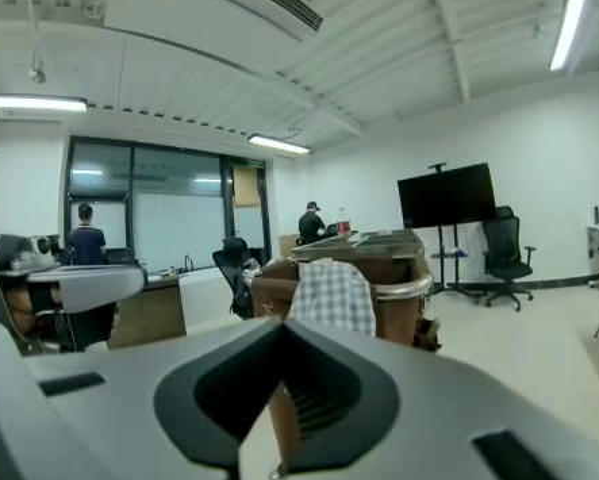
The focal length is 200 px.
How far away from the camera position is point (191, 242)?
3.228 metres

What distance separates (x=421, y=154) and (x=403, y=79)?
120.1 centimetres

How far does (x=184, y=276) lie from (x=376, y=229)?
3220 mm

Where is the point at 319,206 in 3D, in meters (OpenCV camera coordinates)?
(0.429, -0.700, 4.216)

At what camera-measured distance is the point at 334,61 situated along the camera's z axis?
1751 millimetres

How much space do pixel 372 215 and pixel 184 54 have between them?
348.5 centimetres

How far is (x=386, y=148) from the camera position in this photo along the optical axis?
316.0 centimetres

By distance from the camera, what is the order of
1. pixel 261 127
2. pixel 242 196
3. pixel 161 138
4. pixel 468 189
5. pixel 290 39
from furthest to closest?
pixel 242 196 → pixel 261 127 → pixel 161 138 → pixel 468 189 → pixel 290 39

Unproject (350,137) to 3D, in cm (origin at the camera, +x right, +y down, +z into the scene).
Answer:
(100.7, -193.0, 353.5)

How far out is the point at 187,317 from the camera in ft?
7.817

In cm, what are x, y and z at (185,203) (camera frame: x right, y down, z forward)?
(-194.2, -59.1, 314.5)

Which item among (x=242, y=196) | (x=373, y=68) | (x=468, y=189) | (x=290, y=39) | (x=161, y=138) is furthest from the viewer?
(x=242, y=196)

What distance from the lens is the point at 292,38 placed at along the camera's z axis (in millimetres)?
1123

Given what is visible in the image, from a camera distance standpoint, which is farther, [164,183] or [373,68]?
[164,183]

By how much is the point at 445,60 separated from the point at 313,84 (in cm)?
171.5

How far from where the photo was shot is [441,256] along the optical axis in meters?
2.546

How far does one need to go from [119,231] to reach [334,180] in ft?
12.628

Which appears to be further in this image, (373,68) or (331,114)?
(331,114)

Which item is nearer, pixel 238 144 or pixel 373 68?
pixel 373 68

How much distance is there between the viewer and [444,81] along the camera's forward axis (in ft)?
6.637

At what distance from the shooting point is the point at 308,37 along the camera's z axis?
1137 millimetres

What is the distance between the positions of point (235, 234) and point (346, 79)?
3.214 m

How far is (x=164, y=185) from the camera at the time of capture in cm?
287.1
